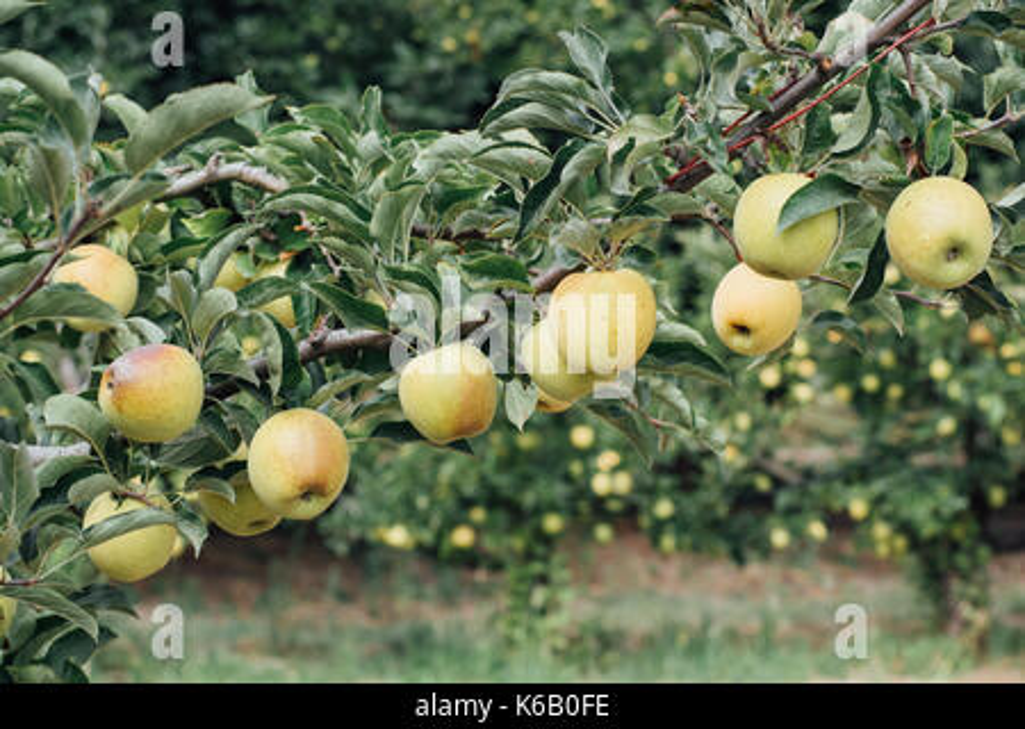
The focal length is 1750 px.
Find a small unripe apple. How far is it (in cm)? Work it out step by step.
Location: (299, 463)
Opposite edges: (290, 518), (306, 408)
Apparent size = sqrt((306 - 290)**2 + (518 - 408)**2) = 111 px
Physical size ~ 7.9 cm
Depth = focal length * physical size / apparent size = 1750 * 7.9 / 111 = 124.5 cm
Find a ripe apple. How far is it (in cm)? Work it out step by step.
Location: (939, 233)
Opposite edges: (923, 181), (955, 288)
Apparent size = sqrt((955 - 923)**2 + (288 - 181)**2) = 112 px
Physical size ~ 7.1 cm
Depth = focal length * physical size / apparent size = 1750 * 7.1 / 112 = 110.9 cm
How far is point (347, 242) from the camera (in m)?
1.287
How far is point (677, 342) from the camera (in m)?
1.313
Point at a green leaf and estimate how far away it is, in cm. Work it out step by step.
Location: (185, 121)
Opposite edges: (126, 153), (267, 96)
Apparent size = sqrt((267 - 126)**2 + (153 - 96)**2) = 152 px
Physical size ~ 9.6 cm
Depth = focal length * physical size / apparent size = 1750 * 9.6 / 152 = 110.5 cm
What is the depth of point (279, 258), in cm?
146.1
